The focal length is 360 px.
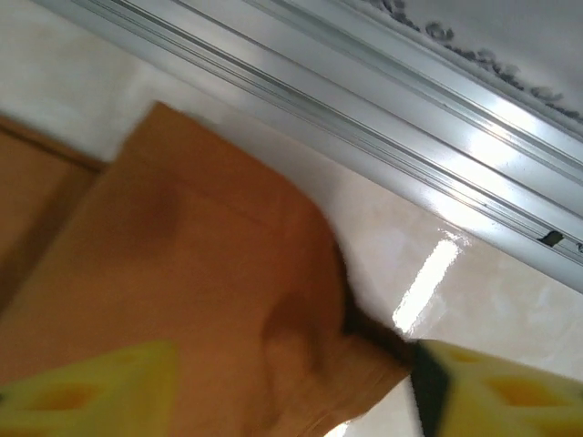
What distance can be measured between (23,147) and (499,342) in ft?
0.70

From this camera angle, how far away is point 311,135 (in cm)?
14.7

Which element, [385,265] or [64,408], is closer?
[64,408]

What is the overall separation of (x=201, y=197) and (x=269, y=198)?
0.081ft

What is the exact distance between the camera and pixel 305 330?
0.14m

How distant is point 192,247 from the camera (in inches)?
5.13

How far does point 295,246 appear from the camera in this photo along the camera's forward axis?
13.8cm

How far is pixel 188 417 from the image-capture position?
134mm

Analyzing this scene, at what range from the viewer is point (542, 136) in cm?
17.6

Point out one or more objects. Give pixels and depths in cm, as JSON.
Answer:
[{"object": "aluminium rail", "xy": [364, 109], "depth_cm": 15.1}]

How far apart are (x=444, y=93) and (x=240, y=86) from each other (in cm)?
9.9

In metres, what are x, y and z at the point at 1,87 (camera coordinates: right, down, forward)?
(-0.110, -0.051, 0.135)

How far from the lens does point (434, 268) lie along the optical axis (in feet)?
0.49

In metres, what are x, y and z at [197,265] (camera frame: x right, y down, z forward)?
(-0.034, 0.016, 0.131)

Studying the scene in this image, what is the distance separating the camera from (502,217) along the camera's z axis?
0.17m

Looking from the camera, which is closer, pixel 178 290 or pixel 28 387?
pixel 28 387

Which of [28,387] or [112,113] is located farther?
[112,113]

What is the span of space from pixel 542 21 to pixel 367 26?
0.233ft
